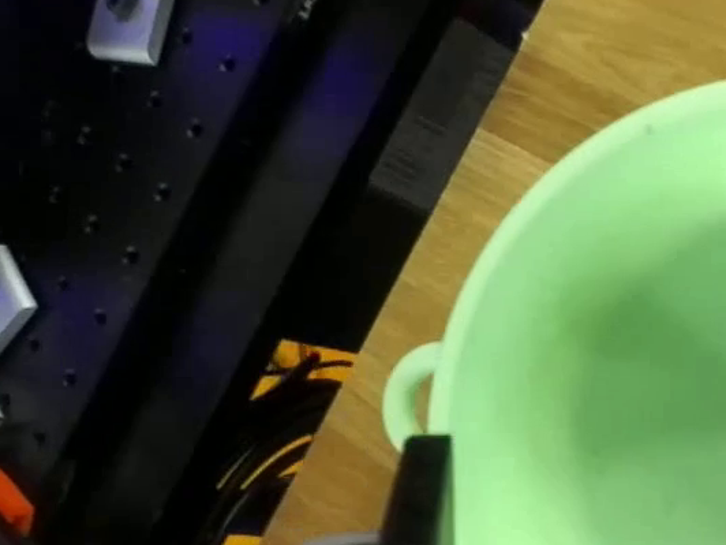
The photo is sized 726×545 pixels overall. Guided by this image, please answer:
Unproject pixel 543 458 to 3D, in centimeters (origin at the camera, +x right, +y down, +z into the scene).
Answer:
(4.8, 5.0, 26.2)

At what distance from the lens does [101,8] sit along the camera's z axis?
0.390 meters

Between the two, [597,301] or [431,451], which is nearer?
[431,451]

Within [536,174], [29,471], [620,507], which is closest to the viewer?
[620,507]

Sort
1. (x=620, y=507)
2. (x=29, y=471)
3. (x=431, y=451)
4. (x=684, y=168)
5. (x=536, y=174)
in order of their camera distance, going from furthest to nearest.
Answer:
(x=29, y=471) > (x=536, y=174) > (x=620, y=507) > (x=684, y=168) > (x=431, y=451)

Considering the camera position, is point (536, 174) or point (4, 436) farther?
point (4, 436)

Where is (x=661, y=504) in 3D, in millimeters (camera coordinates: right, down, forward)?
(78, 61, 252)

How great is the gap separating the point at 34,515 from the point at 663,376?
0.769 feet

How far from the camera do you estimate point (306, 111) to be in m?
0.351

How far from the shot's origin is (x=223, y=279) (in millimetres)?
358

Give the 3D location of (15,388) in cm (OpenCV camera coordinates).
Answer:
(-12.5, 4.4, 39.3)

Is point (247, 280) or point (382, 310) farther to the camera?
point (247, 280)

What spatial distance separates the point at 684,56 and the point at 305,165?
131 mm

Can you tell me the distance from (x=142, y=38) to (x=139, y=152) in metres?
0.039

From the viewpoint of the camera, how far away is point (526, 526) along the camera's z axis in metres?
0.249

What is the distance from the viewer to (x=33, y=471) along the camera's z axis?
14.90 inches

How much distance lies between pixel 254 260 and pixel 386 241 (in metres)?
0.048

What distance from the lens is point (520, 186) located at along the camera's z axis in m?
0.306

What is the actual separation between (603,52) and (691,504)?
0.137m

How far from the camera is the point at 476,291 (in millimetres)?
242

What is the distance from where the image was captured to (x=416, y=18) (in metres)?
0.329

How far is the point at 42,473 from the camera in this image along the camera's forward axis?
375 mm

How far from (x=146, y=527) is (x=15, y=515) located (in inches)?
1.94
